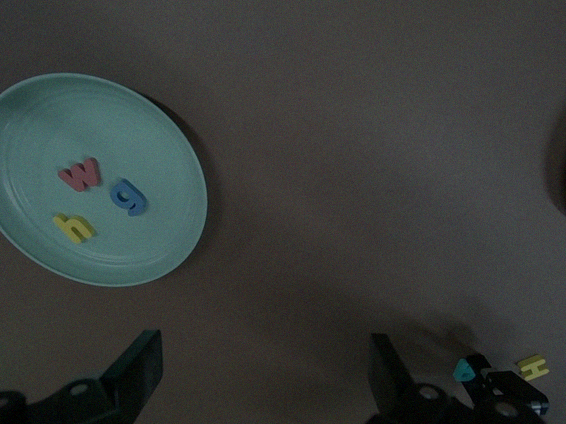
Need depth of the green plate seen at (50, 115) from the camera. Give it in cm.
about 30.3 centimetres

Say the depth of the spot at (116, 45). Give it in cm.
about 28.9 centimetres

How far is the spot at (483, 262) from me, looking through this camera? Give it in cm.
about 38.4 centimetres

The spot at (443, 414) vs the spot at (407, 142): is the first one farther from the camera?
no

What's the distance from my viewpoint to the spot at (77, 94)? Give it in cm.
about 29.4 centimetres

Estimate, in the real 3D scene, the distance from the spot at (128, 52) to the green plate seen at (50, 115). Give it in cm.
about 8.8 centimetres

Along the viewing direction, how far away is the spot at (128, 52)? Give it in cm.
about 29.1 centimetres

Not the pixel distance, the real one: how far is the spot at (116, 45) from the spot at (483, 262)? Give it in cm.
about 41.7 centimetres

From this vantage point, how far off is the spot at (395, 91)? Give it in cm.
about 30.9 centimetres

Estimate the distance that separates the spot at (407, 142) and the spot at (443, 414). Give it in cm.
about 27.2 centimetres

